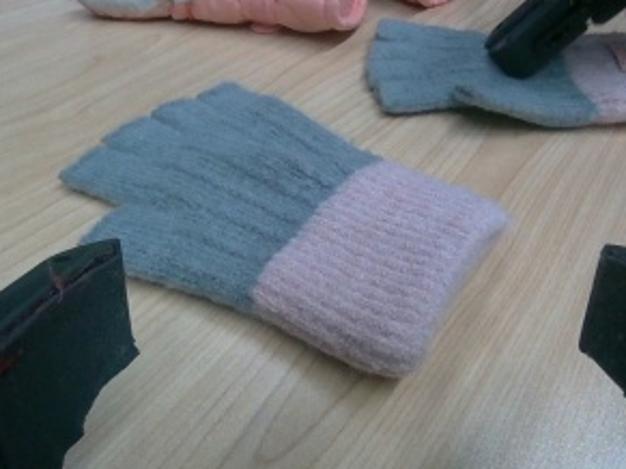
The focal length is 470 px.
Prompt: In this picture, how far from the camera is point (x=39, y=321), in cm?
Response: Its depth is about 6.4 centimeters.

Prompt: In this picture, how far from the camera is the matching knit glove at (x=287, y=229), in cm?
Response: Its depth is about 15.5 centimeters.

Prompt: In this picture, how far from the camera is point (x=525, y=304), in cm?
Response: Its depth is about 15.2 centimeters.

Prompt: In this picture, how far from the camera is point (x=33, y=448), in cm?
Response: Its depth is about 6.3 centimeters.

